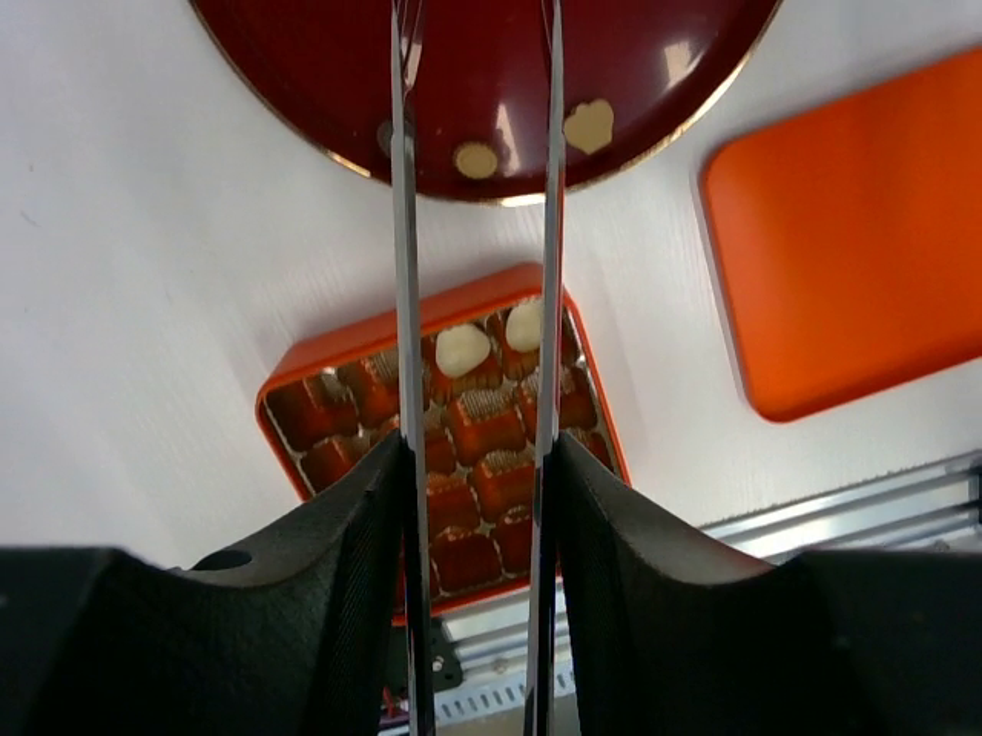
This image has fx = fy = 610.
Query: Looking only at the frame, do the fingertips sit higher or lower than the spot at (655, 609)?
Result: higher
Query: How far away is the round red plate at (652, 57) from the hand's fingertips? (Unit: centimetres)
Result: 25.9cm
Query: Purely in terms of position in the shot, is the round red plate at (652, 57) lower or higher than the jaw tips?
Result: higher
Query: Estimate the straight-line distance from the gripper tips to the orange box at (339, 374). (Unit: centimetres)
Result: 21.6cm
